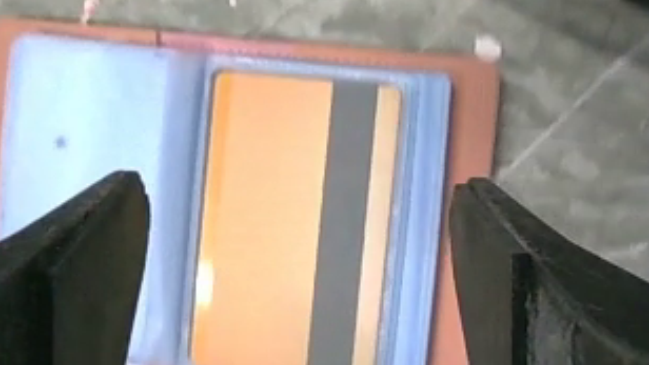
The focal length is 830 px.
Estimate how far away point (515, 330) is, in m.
0.092
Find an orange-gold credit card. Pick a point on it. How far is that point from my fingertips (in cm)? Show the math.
Where the fingertips would meet: at (312, 187), depth ≈ 14.9 cm
Orange-gold credit card: at (302, 150), depth ≈ 23.0 cm
Ahead = object depth - fingertip depth = 23.0 - 14.9 = 8.1 cm
Right of the fingertips ≈ -0.4 cm
Down from the fingertips ≈ -0.1 cm
Total distance = √(ahead² + right² + down²) = √(8.1² + (-0.4)² + (-0.1)²) = 8.1 cm
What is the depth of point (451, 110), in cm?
22.4
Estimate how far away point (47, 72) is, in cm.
25.0
